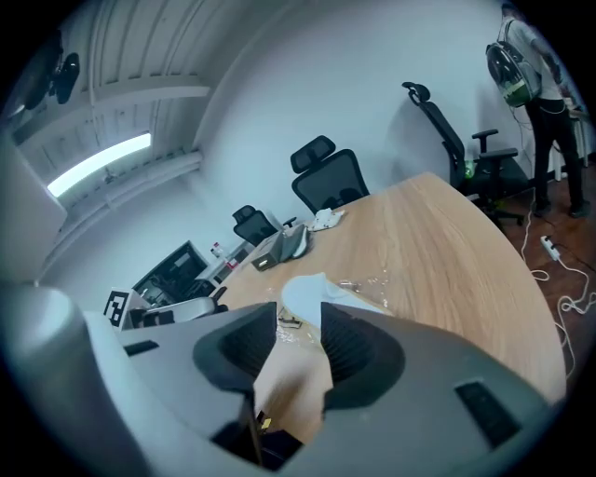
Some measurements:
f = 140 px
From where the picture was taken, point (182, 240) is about 2231 mm away.
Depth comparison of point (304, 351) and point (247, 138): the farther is point (247, 138).
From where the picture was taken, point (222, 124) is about 1532 mm away.
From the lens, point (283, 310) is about 325 mm away.
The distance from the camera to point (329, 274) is 348 mm.
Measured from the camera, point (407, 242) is 264 mm away.
